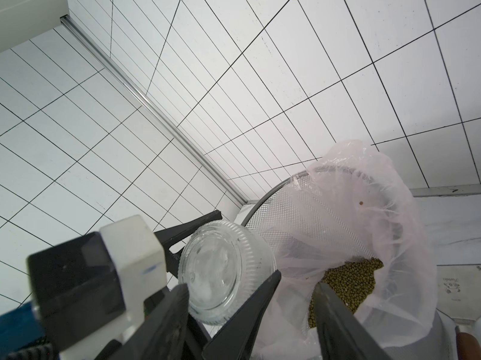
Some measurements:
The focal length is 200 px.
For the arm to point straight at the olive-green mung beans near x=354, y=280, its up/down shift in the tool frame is 23.3 cm down.
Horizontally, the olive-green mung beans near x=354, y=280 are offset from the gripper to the right.
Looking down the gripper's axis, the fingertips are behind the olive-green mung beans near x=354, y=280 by 19.3 cm.
